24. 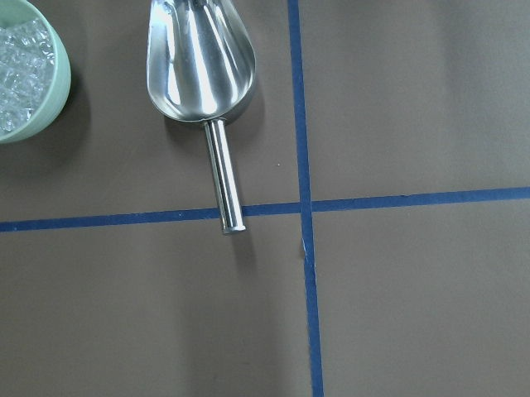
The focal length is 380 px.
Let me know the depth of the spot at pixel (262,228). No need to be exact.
Approx. 35 cm.
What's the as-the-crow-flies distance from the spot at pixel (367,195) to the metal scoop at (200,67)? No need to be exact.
Approx. 19 cm.
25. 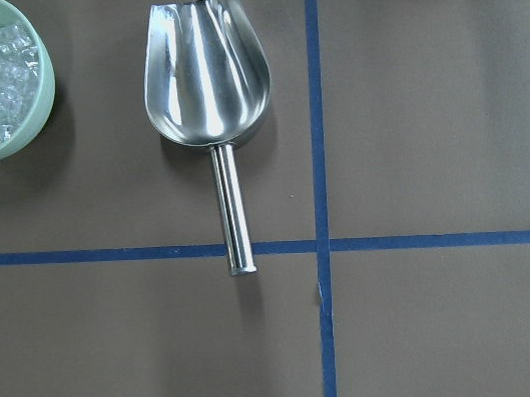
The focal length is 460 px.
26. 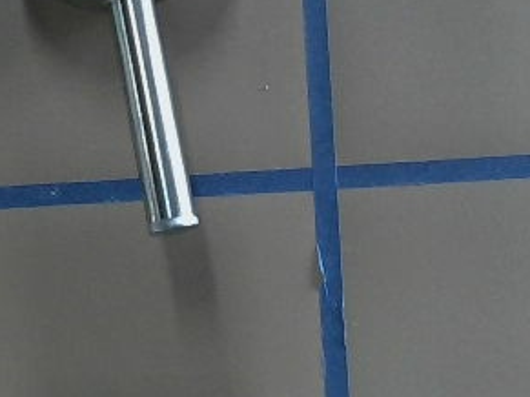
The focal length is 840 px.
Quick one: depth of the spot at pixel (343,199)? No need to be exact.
Approx. 36 cm.
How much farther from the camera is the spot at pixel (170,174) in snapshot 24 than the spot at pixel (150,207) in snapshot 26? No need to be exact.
5 cm.
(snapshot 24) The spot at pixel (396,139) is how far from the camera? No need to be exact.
Approx. 34 cm.
